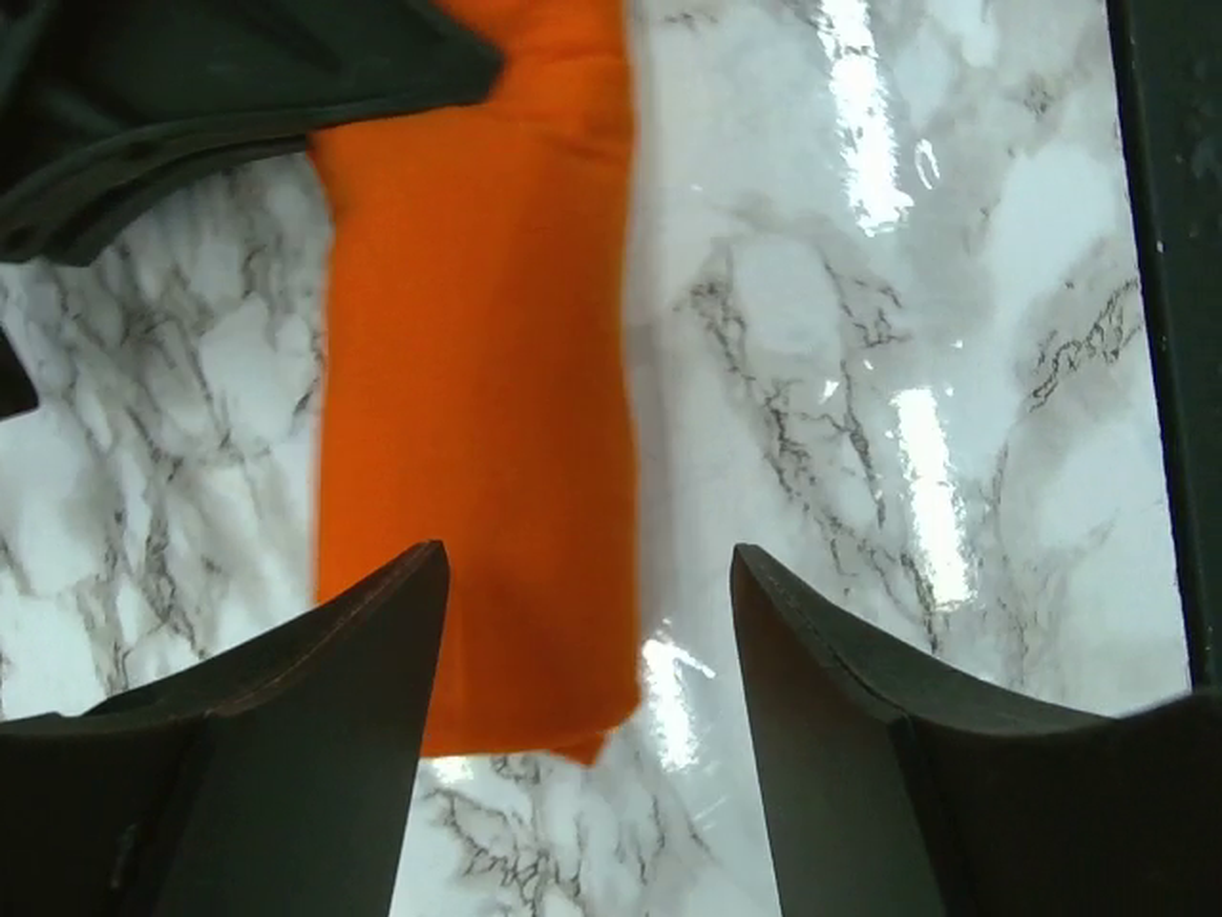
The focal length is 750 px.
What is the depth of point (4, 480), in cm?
25.1
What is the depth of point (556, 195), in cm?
18.6
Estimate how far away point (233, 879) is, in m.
0.07
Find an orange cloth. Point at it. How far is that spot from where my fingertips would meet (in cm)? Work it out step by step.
Where the fingertips would meet: at (583, 562), depth ≈ 14.9 cm
Orange cloth: at (478, 425), depth ≈ 18.8 cm
Ahead = object depth − fingertip depth = 18.8 − 14.9 = 3.9 cm
Right of the fingertips ≈ -2.8 cm
Down from the fingertips ≈ -2.9 cm
Straight-line distance = √(ahead² + right² + down²) = √(3.9² + (-2.8)² + (-2.9)²) = 5.6 cm
